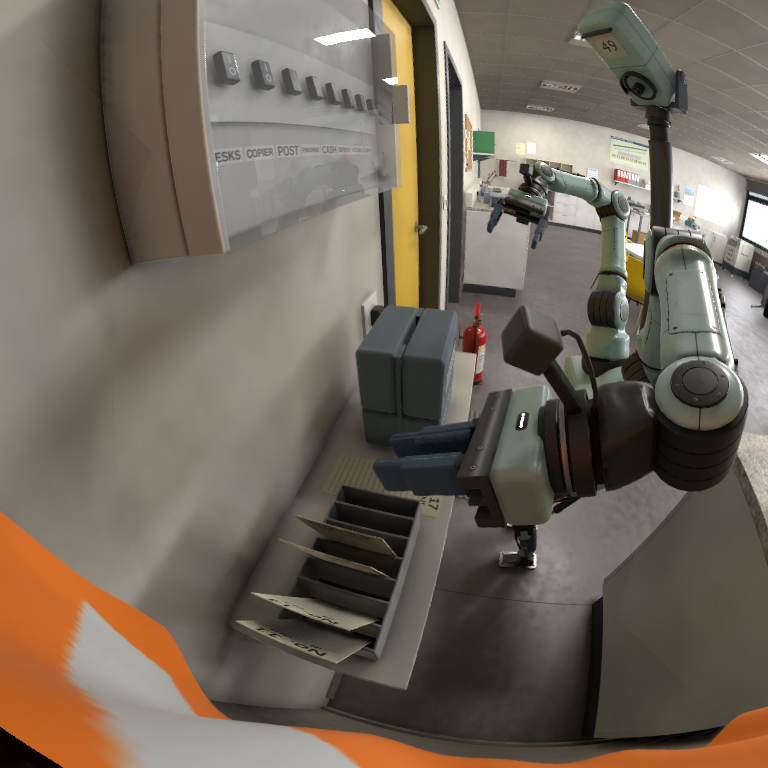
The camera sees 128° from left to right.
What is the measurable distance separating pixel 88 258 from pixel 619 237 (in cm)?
110.4

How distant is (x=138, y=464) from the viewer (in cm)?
22.6

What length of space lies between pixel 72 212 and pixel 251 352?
0.25 meters

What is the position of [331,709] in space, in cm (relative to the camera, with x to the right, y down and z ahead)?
(-16.6, 102.7, 73.1)

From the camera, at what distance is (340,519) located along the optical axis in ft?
1.46

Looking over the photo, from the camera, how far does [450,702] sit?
2.593ft

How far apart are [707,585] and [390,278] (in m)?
1.09

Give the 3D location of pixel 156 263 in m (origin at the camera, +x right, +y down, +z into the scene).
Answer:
(-0.180, -0.095, 0.219)

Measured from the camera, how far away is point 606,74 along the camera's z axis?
230.3 centimetres

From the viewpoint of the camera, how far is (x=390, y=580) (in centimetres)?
33.3

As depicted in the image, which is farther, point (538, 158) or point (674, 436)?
point (538, 158)

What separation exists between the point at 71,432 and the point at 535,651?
1.42 metres

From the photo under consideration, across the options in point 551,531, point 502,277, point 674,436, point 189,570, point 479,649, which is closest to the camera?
point 674,436

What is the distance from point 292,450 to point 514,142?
30.240 ft

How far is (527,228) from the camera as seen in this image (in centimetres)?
287.5

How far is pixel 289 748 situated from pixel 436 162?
1.69 meters

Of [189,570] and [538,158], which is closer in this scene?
[189,570]

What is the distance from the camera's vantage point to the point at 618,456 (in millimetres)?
159

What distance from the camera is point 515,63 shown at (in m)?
2.75

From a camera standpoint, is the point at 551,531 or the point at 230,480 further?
the point at 551,531

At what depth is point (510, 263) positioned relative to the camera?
10.295ft

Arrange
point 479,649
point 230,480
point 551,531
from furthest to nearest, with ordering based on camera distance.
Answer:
point 551,531, point 479,649, point 230,480

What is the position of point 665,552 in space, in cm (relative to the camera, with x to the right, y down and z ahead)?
(79.6, 47.6, 65.9)
